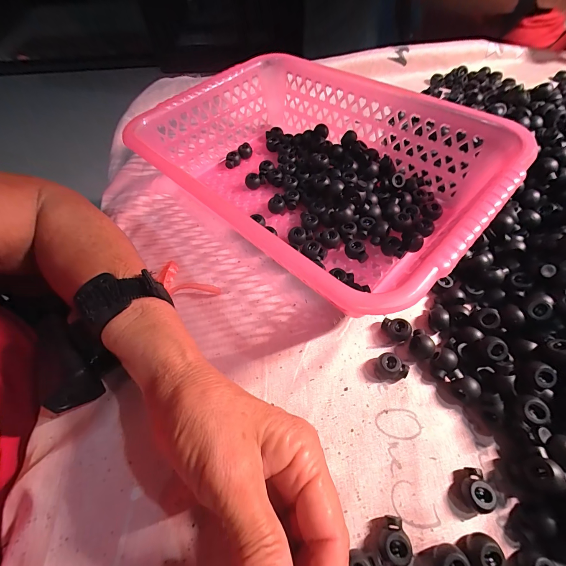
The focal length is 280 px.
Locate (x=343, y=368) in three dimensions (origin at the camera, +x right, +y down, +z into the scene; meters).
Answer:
(0.047, 0.067, 0.222)

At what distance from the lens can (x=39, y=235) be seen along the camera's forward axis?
22.4 cm

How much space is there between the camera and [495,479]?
0.591 feet

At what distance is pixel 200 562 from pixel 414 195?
1.076 feet

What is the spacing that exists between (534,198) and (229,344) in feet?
1.003

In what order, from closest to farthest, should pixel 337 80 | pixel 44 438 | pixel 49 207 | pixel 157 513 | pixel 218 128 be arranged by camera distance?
1. pixel 157 513
2. pixel 44 438
3. pixel 49 207
4. pixel 337 80
5. pixel 218 128

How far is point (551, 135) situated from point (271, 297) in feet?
1.004

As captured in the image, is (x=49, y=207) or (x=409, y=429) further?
(x=49, y=207)

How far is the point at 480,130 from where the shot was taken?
239mm

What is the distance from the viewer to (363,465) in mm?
187

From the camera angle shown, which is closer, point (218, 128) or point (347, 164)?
point (347, 164)

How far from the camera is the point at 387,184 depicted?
0.280 meters

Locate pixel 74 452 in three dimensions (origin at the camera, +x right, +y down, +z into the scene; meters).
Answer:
(-0.139, 0.113, 0.190)

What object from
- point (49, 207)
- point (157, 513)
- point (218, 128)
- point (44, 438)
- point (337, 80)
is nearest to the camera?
point (157, 513)

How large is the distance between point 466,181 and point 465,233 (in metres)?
0.121

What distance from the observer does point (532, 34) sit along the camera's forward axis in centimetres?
51.3

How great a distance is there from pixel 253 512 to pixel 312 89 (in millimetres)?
382

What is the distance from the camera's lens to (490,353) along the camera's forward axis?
199mm

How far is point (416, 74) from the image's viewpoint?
1.434ft

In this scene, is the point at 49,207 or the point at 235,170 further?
the point at 235,170

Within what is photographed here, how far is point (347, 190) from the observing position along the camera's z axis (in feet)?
0.910

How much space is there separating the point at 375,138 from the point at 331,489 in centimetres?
31.1

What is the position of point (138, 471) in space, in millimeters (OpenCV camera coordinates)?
(-96, 126, 189)
